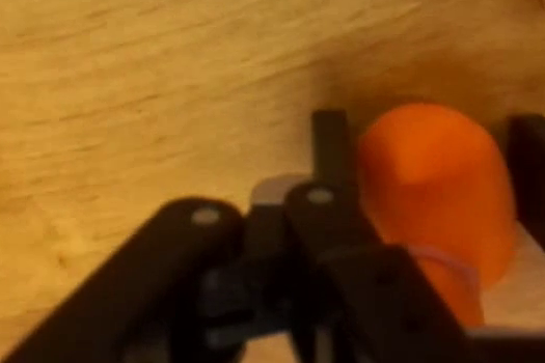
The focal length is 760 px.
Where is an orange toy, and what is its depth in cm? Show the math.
Position in the image: (432, 171)
Endpoints: (376, 121), (509, 265)
Size in the image = √((509 − 376)² + (265 − 121)²) = 196 px
Real size ≈ 3.9 cm
Distance = focal length × real size / size in the image = 760 × 3.9 / 196 = 15.1 cm
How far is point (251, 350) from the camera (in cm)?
21.5
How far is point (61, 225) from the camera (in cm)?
20.3
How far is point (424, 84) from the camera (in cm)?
16.4
